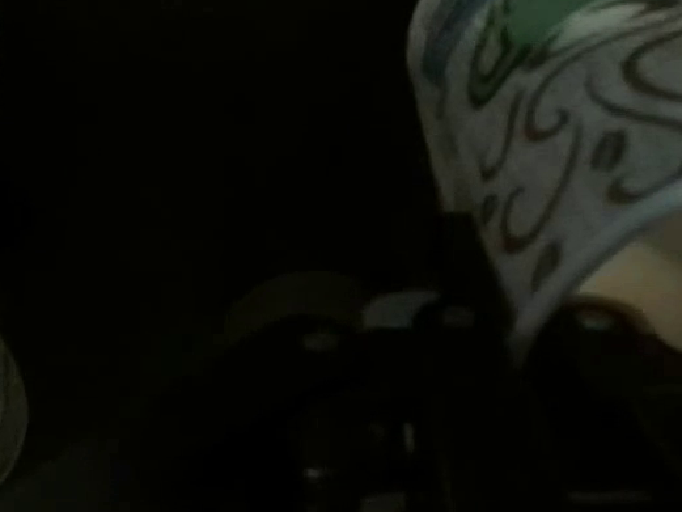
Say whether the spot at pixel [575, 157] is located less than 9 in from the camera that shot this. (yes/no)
yes
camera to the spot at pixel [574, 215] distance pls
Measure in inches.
5.2
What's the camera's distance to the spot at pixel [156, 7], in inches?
9.3
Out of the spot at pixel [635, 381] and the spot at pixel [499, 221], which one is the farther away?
spot at pixel [499, 221]
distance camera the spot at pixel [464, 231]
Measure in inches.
6.2
